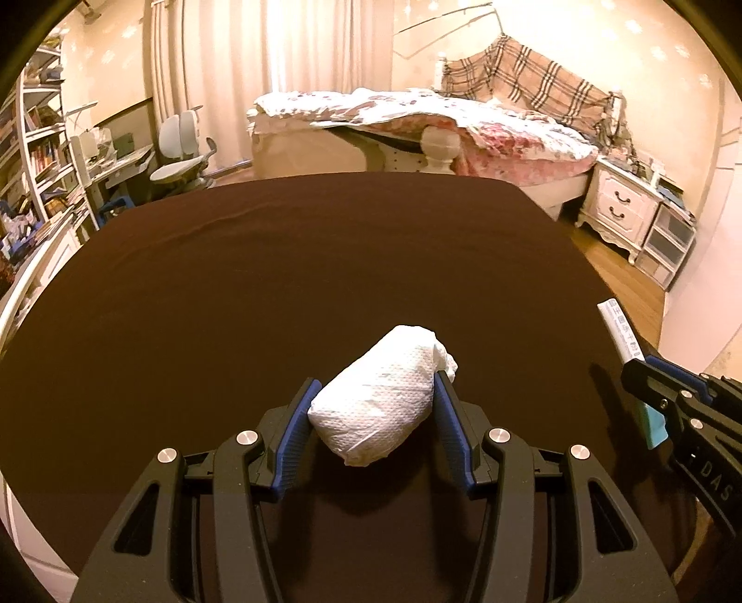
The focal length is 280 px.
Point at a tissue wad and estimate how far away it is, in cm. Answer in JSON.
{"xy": [375, 399], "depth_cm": 9.7}
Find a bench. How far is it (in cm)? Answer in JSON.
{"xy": [325, 260], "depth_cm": 22.7}
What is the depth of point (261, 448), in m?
0.072
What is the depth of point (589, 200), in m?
1.394
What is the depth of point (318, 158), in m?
1.035
